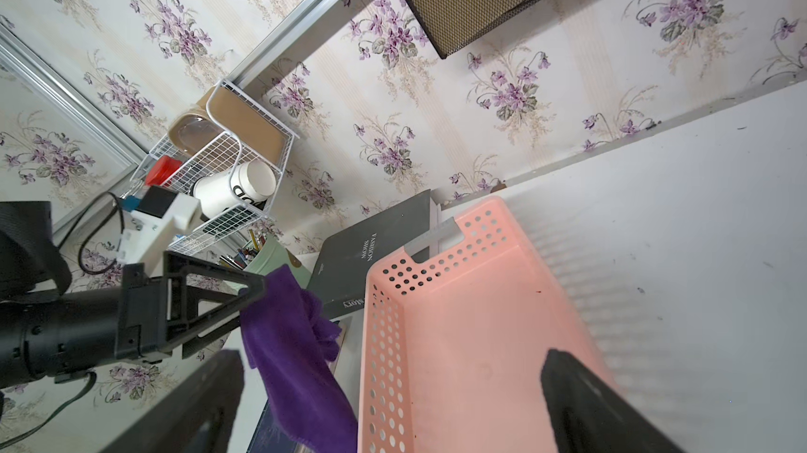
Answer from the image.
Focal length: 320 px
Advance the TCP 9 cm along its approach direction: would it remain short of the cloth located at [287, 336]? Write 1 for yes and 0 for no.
1
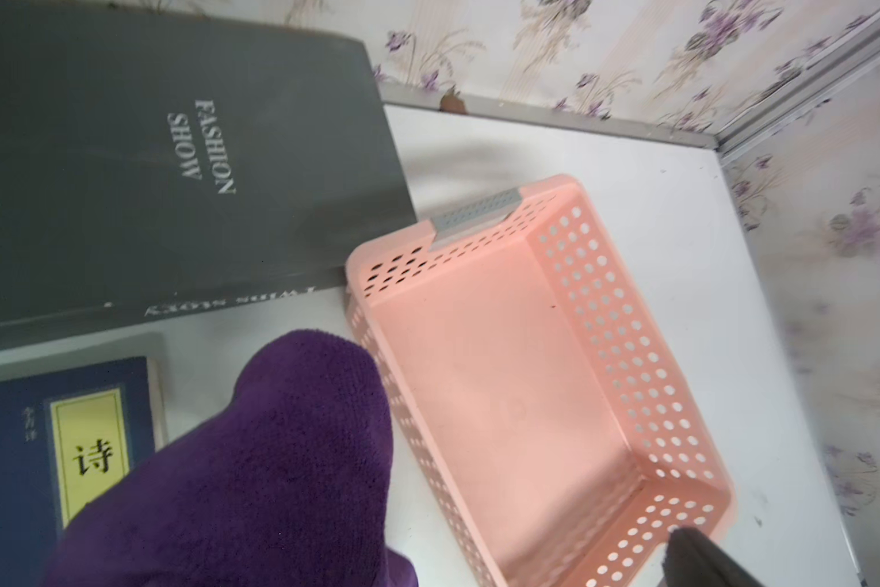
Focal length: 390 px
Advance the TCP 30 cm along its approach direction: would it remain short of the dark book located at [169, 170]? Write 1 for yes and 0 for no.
0
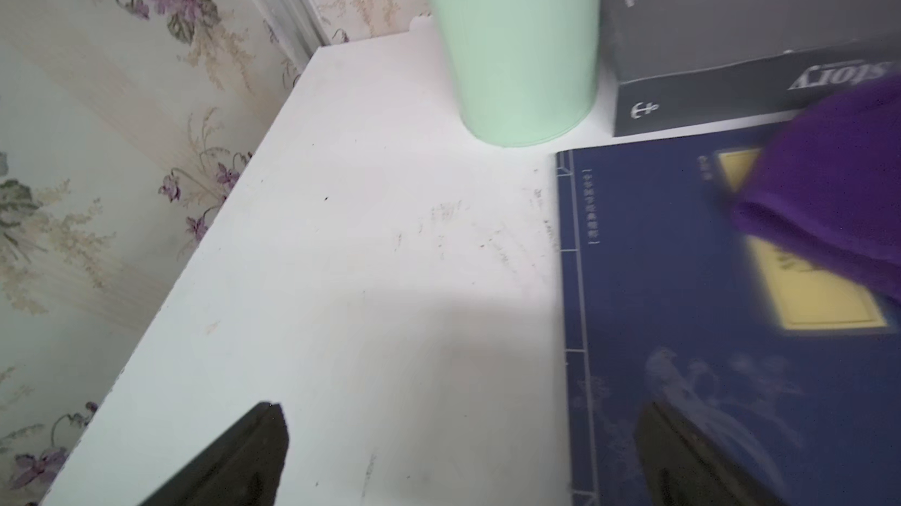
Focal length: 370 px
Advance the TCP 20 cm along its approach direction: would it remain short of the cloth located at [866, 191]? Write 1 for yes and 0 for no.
0
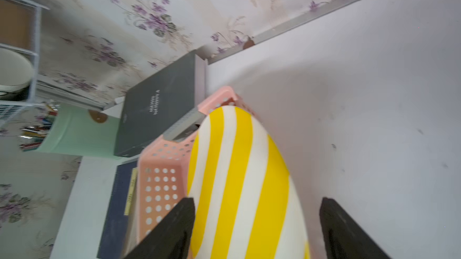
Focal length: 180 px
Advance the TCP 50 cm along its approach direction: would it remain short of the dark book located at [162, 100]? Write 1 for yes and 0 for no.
0
